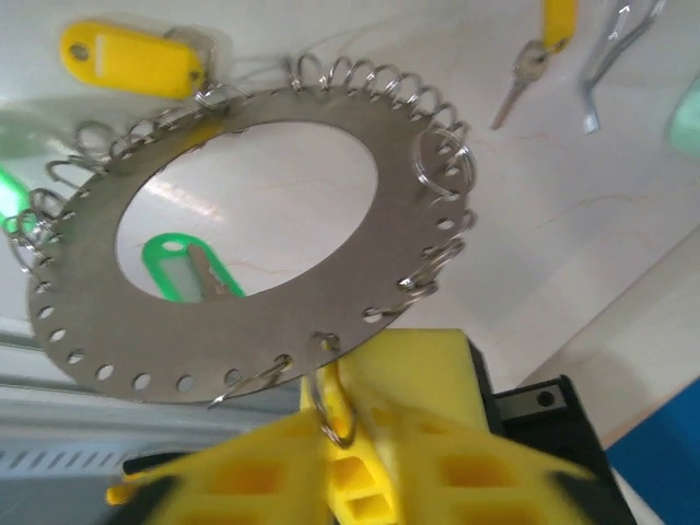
Can I get the width of the yellow-headed key at (x=126, y=57)? -> 0.022 m.
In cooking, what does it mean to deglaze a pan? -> It means adding liquid to a hot pan to loosen the browned bits stuck to the bottom.
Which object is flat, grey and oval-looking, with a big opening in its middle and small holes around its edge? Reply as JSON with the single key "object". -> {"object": "metal ring plate"}
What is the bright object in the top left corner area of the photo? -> It is a yellow plastic key tag.
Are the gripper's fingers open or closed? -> The gripper's fingers are closed.
